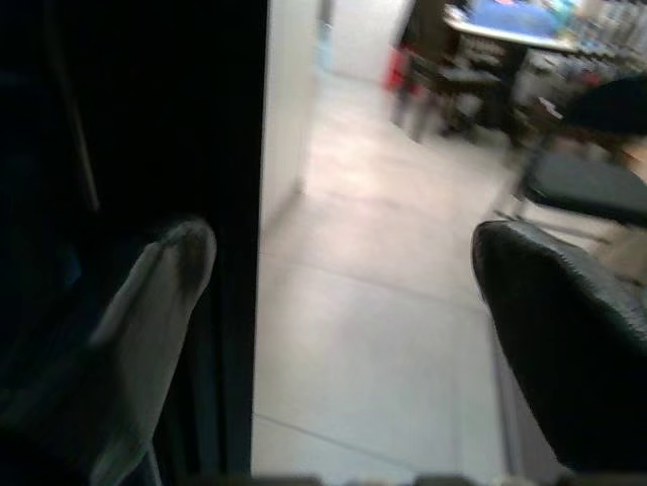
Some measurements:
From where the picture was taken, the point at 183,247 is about 8.3 centimeters away.
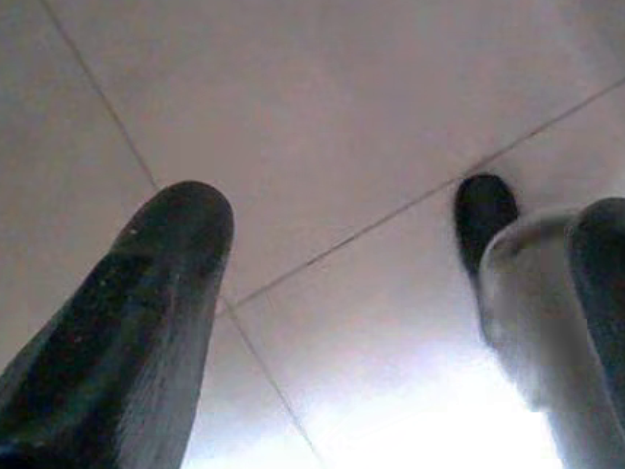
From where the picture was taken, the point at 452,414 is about 67.3 centimeters away.
